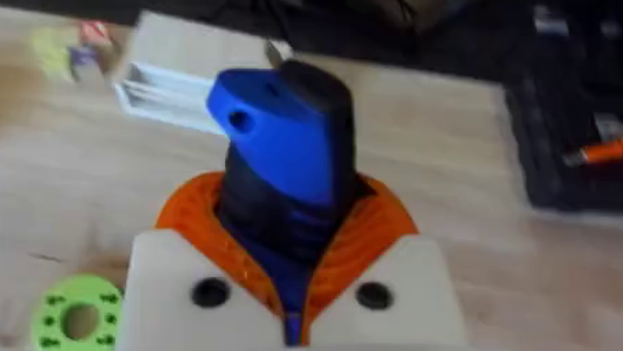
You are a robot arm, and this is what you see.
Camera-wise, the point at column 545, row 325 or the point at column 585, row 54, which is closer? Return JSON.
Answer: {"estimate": "point at column 545, row 325"}
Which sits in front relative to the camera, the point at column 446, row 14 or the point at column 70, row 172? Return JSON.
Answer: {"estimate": "point at column 70, row 172"}
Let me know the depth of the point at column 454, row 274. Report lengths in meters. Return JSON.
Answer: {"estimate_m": 0.578}
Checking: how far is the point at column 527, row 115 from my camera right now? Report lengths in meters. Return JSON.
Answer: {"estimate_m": 0.629}
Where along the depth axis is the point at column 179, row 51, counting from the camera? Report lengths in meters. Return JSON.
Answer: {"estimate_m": 0.611}
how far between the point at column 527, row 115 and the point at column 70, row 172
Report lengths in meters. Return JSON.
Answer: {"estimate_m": 0.554}
